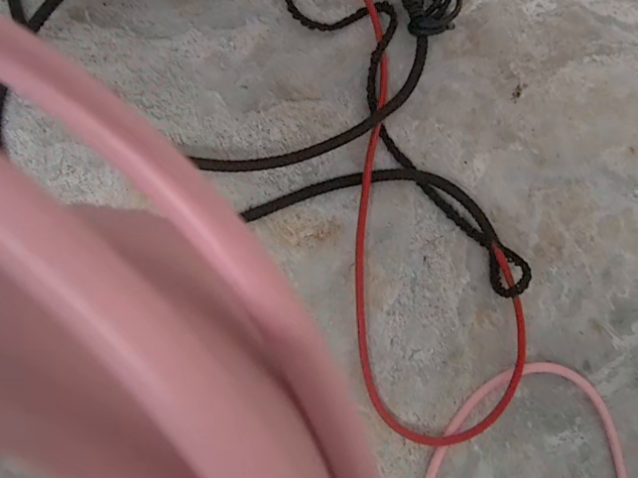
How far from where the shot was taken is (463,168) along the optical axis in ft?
1.00

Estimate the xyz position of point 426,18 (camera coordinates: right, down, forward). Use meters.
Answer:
(0.050, -0.094, 0.295)

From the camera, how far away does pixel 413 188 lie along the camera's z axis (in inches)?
11.80

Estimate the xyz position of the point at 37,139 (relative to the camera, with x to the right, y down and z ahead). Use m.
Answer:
(-0.110, -0.038, 0.273)

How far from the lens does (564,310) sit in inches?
12.13

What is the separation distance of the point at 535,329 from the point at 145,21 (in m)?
0.21

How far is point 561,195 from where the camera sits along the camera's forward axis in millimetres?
313

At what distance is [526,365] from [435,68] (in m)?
0.13

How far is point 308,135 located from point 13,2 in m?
0.13

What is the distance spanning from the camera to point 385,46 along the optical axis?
29.5 cm

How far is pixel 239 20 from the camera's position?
292mm

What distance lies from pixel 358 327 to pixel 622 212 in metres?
0.14

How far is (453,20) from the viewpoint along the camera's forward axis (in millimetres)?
311

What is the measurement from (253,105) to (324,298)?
0.273ft

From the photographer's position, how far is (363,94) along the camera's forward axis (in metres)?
0.30

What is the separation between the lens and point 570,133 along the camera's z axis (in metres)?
0.32

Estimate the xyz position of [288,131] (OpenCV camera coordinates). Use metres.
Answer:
(-0.013, -0.044, 0.292)
